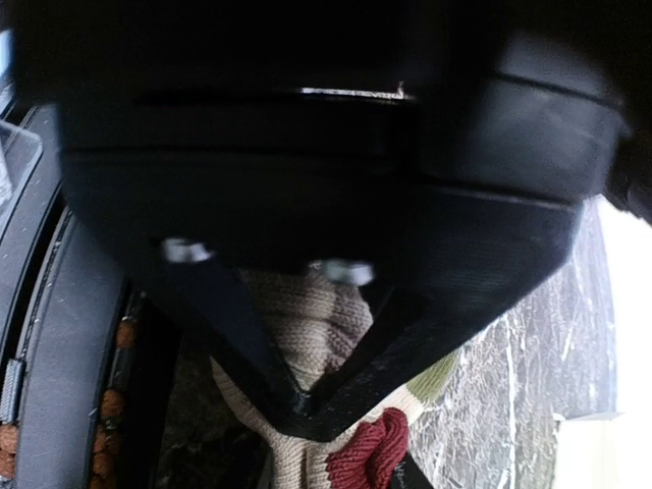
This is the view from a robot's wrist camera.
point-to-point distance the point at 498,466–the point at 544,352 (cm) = 9.7
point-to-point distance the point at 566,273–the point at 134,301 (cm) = 34.6
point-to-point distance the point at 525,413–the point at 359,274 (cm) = 23.3
